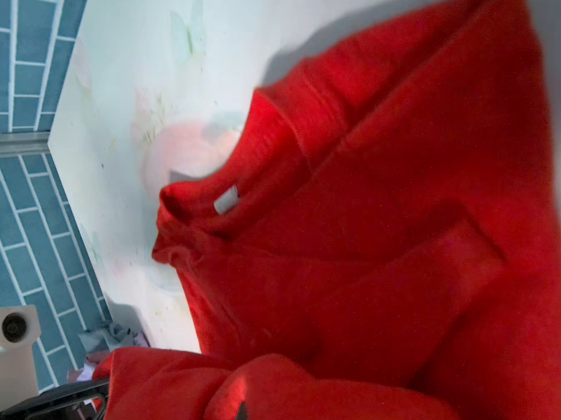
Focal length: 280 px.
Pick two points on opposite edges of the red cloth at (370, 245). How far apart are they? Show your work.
Actual span ~ 28.5 cm
Endpoints: (153, 254), (560, 239)
Apparent span = sqrt((560 - 153)**2 + (254 - 239)**2) = 407 px
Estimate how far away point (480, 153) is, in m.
0.097
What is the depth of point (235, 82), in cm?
17.9
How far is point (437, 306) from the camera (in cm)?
10.8
